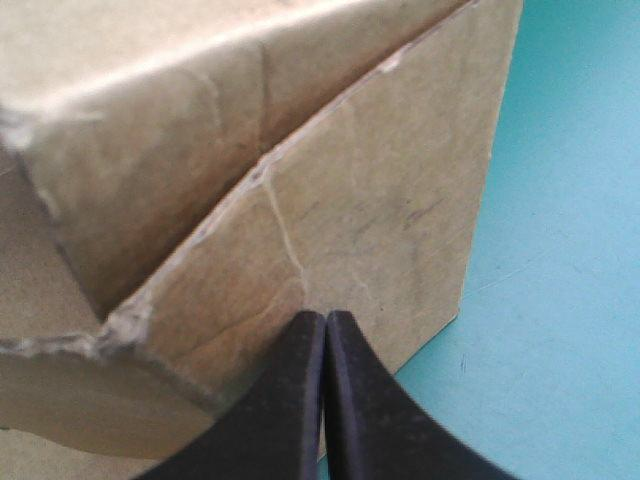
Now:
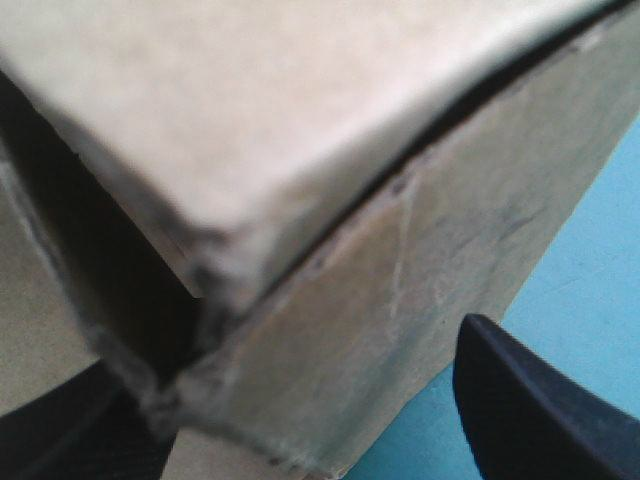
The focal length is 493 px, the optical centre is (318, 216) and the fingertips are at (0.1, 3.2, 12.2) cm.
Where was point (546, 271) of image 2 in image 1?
[478, 266]
